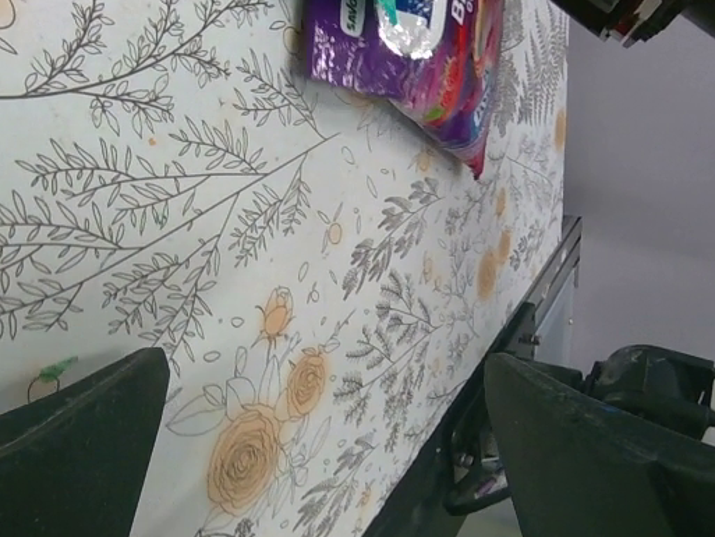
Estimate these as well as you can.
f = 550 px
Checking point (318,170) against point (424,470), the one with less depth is point (318,170).
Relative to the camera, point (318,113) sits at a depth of 21 centimeters.
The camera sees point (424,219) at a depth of 31 centimeters.
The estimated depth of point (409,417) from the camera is 32 centimeters.
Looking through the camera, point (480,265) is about 40 centimeters away.
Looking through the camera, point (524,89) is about 43 centimeters away.
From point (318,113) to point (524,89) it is 27 centimeters.
